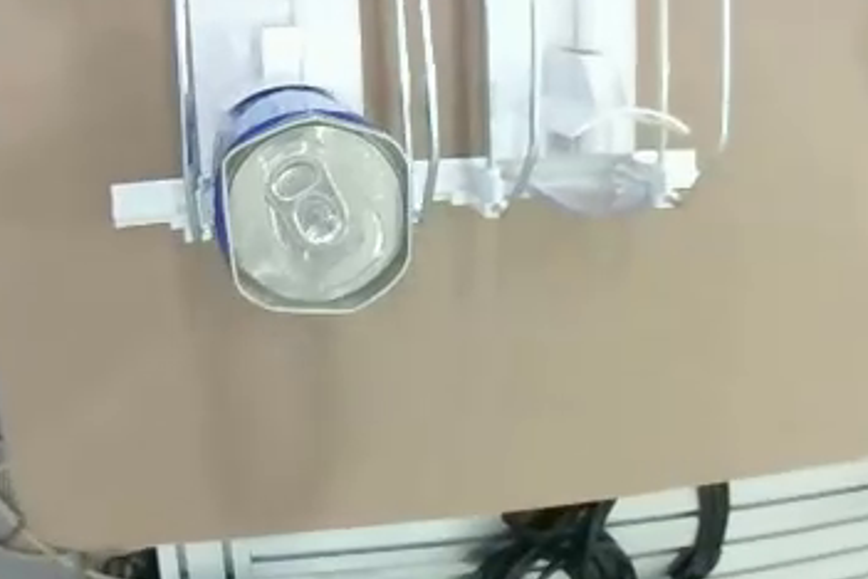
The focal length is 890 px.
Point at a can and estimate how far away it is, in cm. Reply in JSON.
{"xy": [312, 181], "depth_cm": 21.4}
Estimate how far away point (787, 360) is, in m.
0.423
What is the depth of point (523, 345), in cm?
39.6
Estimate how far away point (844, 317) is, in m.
0.420
